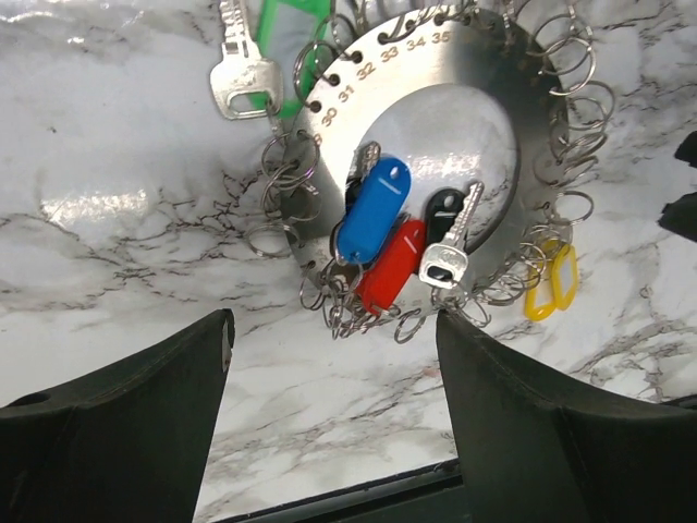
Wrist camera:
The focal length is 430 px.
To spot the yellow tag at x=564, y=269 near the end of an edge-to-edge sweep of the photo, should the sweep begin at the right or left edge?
Left
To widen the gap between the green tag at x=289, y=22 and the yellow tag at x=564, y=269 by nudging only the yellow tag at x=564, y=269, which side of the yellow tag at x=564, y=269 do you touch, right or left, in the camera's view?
Left
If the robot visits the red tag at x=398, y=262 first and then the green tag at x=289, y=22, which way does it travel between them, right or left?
Left
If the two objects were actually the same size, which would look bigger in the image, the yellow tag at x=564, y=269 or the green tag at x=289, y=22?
The green tag
